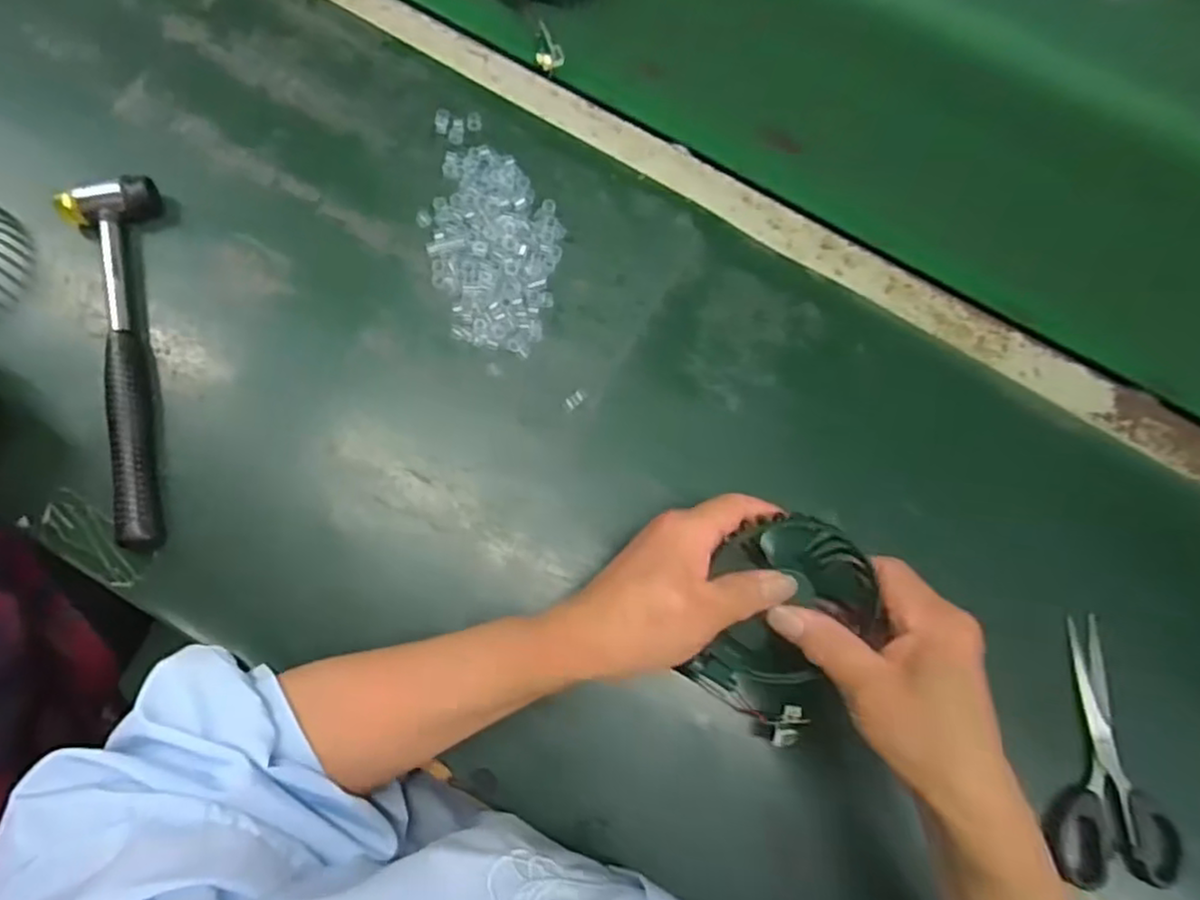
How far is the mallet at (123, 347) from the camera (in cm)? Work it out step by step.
Edge pixels: (93, 183), (158, 547)
Actual size ≈ 23.4 cm
Apparent size = √((158 − 93)² + (547 − 183)²) = 370 px
Focal length ≈ 670 px
Distance from the camera = focal length × actual size / apparent size = 670 × 23.4 / 370 = 42.4 cm
